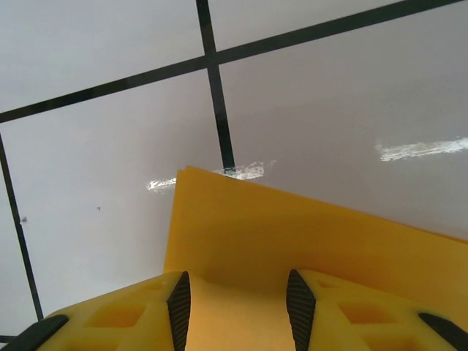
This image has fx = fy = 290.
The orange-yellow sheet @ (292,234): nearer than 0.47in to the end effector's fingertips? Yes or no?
no

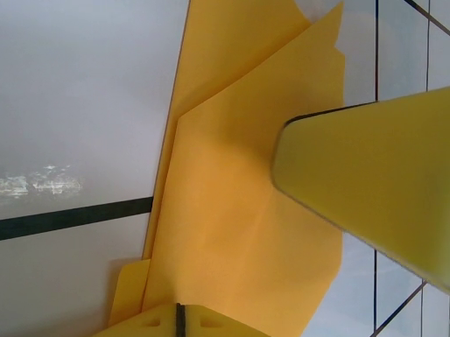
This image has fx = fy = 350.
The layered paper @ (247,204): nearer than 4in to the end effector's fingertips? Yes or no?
yes

